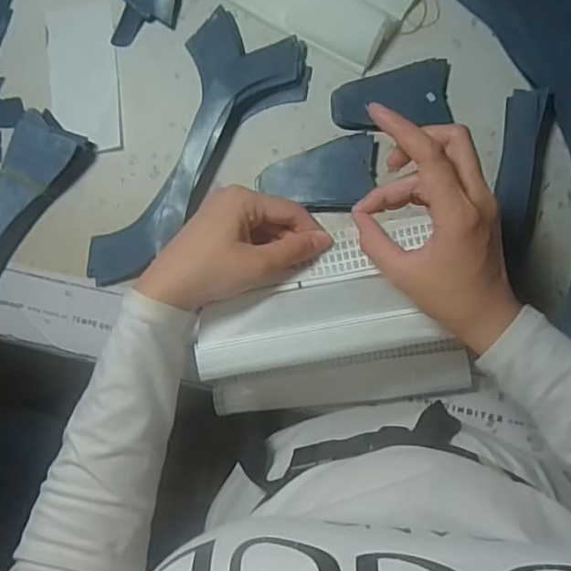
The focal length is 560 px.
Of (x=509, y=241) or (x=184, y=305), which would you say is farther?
(x=509, y=241)

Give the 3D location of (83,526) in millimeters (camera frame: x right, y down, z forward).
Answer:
(-121, 145, 339)

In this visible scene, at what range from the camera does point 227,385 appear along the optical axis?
0.467 meters

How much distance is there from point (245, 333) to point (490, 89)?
0.301m

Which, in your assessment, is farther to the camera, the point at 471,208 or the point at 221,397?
the point at 221,397

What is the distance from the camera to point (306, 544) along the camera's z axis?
198 mm

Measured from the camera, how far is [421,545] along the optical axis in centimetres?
20.4

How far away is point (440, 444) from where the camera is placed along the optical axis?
1.145ft

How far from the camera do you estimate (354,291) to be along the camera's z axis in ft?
1.234

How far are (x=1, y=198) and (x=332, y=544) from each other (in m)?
0.432

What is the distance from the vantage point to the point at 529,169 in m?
0.442

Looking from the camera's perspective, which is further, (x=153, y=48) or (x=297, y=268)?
(x=153, y=48)

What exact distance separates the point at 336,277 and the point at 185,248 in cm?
10.1

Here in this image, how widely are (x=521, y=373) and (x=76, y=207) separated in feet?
1.307

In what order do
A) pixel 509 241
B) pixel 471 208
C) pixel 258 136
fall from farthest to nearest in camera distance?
pixel 258 136
pixel 509 241
pixel 471 208

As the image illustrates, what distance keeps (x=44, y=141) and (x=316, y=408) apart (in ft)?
1.079

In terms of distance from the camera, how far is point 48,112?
523 mm

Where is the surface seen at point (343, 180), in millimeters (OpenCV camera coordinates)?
(49, -88, 471)

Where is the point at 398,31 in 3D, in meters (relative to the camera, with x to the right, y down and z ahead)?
(0.099, -0.221, 0.492)

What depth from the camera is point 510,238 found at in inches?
17.54

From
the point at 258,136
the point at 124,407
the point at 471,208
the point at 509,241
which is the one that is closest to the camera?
the point at 471,208

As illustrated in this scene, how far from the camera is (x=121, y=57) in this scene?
1.729 feet

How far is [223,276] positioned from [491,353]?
0.540 ft
